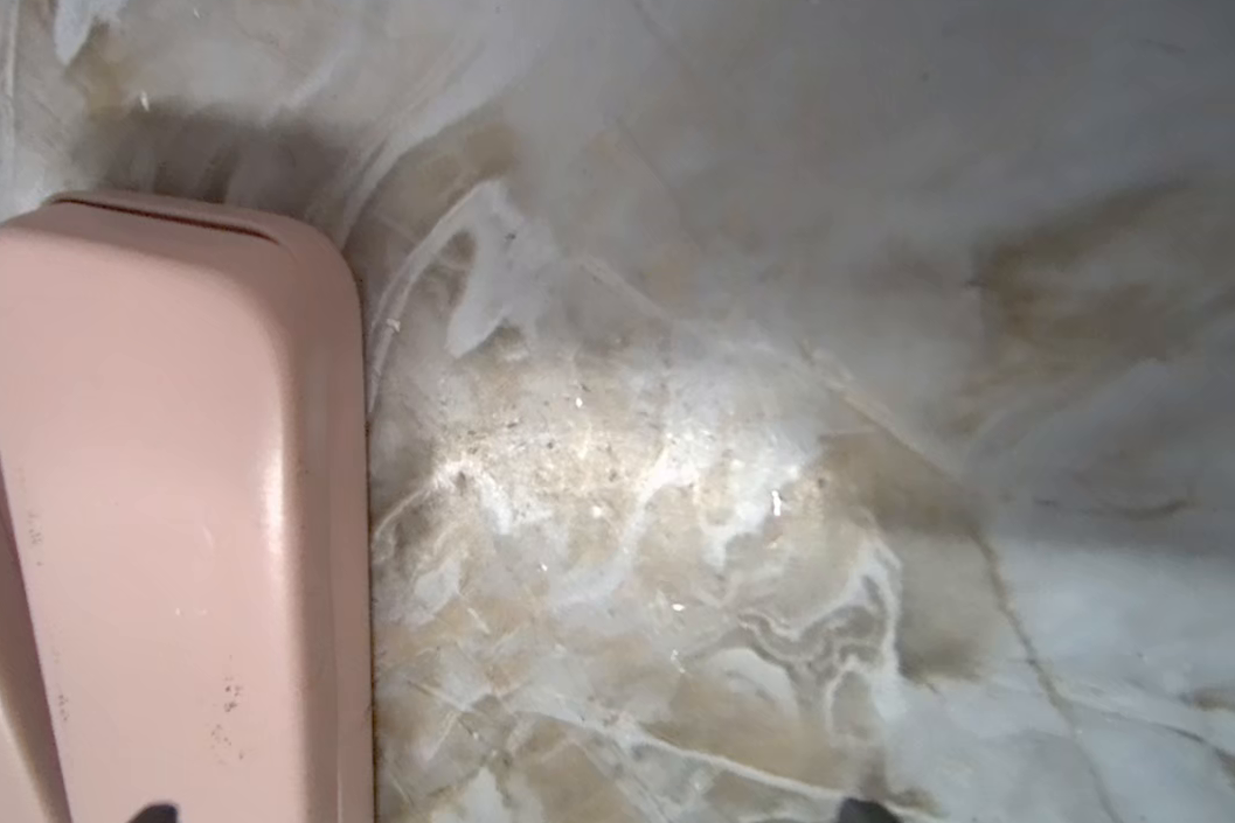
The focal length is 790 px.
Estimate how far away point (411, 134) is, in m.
0.133
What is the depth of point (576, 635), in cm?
15.6
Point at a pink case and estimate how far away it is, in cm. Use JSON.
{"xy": [168, 322], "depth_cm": 12.6}
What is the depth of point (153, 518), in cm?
14.2
